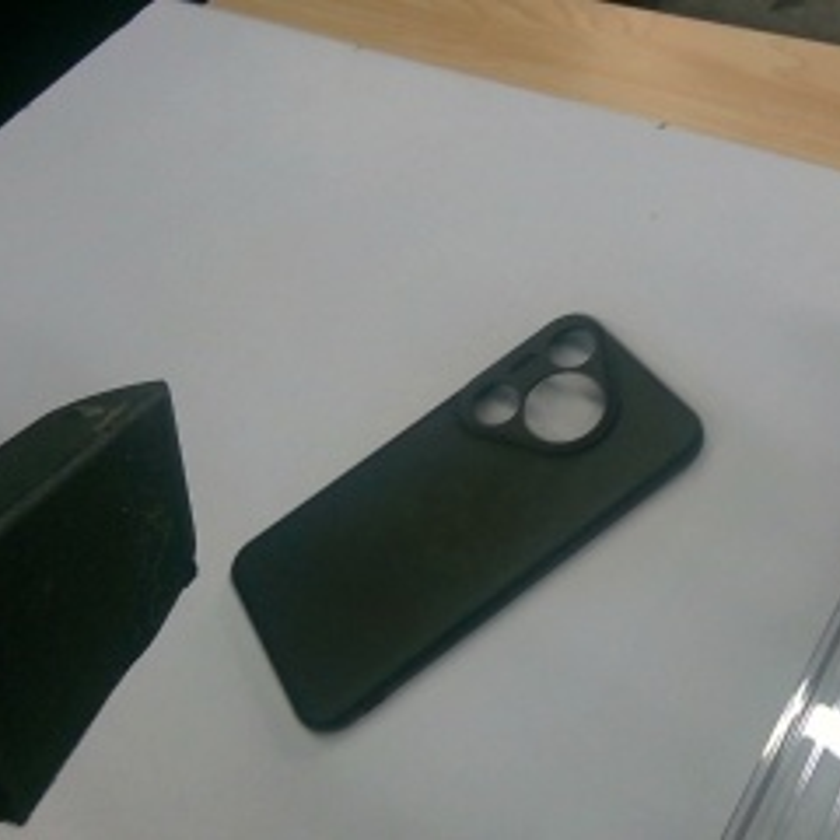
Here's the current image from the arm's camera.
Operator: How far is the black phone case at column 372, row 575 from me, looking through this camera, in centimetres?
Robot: Somewhere near 26 centimetres.
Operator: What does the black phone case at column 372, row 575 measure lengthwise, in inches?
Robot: Around 6 inches, longest side.
